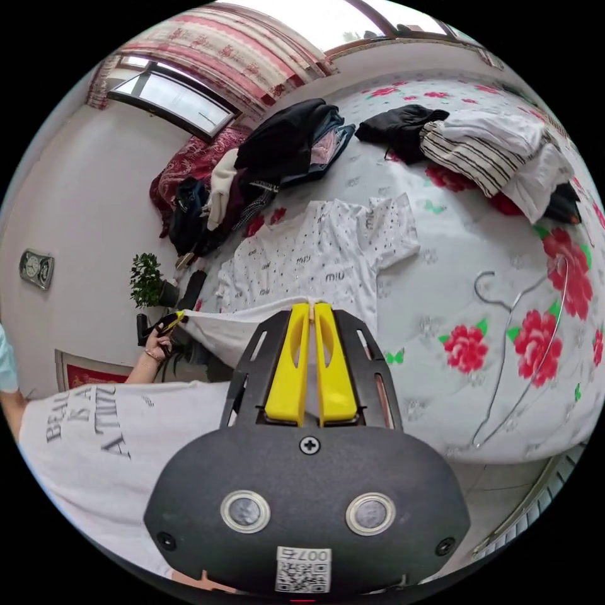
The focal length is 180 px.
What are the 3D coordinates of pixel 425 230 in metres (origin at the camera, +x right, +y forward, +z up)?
(0.257, 0.300, 0.165)

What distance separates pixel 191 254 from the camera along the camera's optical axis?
1174 millimetres

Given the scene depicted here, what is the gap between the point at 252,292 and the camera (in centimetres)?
59.5

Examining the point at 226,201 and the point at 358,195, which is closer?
the point at 358,195

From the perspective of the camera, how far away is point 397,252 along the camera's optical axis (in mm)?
330

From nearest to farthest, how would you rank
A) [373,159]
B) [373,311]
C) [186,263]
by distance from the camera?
[373,311] < [373,159] < [186,263]

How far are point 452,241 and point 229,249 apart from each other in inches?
35.97

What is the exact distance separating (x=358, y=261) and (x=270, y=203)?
0.571m

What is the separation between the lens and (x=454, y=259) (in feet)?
0.841

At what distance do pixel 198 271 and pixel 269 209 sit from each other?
63.4cm

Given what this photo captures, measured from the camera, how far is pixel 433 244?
28.6 cm

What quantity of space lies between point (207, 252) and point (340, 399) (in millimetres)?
1206

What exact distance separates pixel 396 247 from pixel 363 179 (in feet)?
0.904

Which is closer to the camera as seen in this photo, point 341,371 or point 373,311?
point 341,371

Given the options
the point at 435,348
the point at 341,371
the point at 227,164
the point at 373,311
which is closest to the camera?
the point at 341,371

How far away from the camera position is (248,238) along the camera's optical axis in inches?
28.51

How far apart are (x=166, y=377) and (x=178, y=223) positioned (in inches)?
58.30

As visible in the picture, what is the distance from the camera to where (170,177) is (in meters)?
0.973

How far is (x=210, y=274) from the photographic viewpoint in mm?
917

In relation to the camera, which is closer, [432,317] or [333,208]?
[432,317]

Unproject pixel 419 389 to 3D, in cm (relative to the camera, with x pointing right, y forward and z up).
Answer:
(19.8, 24.7, -13.8)

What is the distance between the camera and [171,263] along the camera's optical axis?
1.377 metres

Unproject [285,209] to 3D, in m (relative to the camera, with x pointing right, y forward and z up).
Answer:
(-0.071, 0.623, 0.386)
